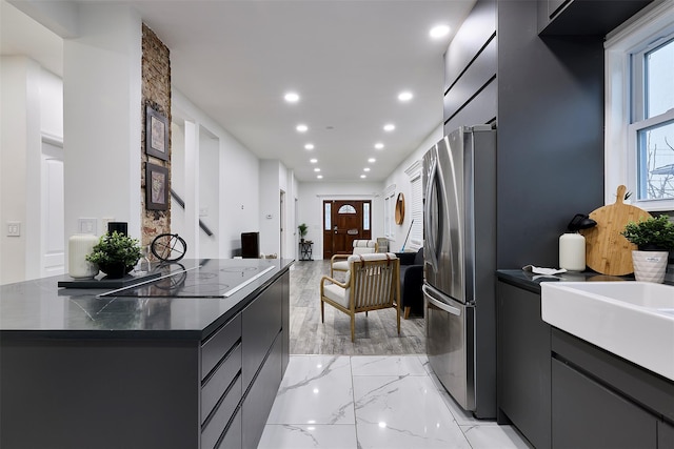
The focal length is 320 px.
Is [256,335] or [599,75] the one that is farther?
[599,75]

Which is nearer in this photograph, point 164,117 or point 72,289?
point 72,289

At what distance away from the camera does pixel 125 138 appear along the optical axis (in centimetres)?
219

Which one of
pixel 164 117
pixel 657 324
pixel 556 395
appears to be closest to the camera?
pixel 657 324

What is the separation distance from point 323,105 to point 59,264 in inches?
130

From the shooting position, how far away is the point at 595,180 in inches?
73.8

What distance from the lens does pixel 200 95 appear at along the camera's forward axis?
377 cm

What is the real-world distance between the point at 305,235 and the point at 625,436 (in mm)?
10215

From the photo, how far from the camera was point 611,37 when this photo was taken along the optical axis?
1828 mm

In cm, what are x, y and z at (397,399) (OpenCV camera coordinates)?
(40, 115, 214)

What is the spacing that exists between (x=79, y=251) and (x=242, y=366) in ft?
3.09

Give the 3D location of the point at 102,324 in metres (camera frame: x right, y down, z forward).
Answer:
(-0.65, 0.28, 0.90)

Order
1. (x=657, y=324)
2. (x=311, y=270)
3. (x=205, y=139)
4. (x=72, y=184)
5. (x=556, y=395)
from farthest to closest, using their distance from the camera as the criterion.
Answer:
(x=311, y=270)
(x=205, y=139)
(x=72, y=184)
(x=556, y=395)
(x=657, y=324)

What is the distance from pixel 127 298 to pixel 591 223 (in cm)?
221

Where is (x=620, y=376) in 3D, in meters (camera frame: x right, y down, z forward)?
(0.92, 0.50, 1.05)

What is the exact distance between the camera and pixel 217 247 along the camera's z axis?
4852 mm

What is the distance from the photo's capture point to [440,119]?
4582mm

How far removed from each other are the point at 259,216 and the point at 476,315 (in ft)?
20.3

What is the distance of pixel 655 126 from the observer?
1699 millimetres

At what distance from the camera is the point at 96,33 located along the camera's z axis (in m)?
2.21

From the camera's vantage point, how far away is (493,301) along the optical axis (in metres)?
1.91

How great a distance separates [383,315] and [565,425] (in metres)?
2.87

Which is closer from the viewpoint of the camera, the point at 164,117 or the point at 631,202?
the point at 631,202
